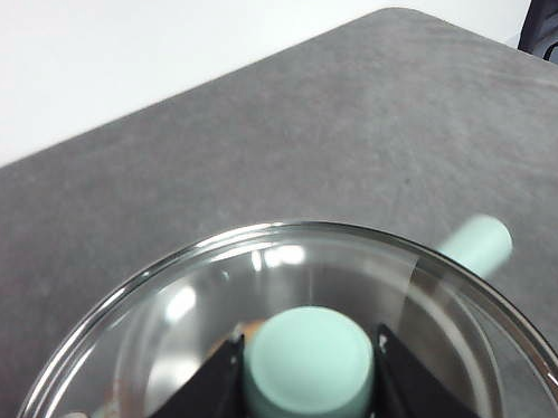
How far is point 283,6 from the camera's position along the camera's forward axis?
673 millimetres

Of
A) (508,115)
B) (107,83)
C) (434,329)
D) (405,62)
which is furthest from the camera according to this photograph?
(405,62)

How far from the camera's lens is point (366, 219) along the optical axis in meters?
0.475

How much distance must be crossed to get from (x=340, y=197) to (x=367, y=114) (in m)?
0.155

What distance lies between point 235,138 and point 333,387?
48.2 centimetres

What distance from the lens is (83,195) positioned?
488mm

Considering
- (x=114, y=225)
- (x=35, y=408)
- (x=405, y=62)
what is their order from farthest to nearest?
(x=405, y=62) > (x=114, y=225) > (x=35, y=408)

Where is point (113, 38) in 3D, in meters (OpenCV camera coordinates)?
(-0.166, -0.172, 0.531)

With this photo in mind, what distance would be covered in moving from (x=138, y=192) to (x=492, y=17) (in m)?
0.986

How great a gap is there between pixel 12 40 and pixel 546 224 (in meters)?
0.514

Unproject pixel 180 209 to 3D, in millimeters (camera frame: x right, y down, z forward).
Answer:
(-91, 1, 477)

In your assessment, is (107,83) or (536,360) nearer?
(536,360)

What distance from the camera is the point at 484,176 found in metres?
0.526

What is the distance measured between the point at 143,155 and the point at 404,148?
0.914 ft

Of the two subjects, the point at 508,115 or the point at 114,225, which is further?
the point at 508,115

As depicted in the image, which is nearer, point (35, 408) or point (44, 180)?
point (35, 408)

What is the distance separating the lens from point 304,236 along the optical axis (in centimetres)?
18.2

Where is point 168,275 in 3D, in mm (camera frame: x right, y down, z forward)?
(-37, 23, 174)

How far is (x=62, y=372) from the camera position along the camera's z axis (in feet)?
0.495

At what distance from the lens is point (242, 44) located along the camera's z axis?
0.655m

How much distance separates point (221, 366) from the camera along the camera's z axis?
10.1 cm

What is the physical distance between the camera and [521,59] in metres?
0.712

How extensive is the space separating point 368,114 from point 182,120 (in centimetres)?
21.6
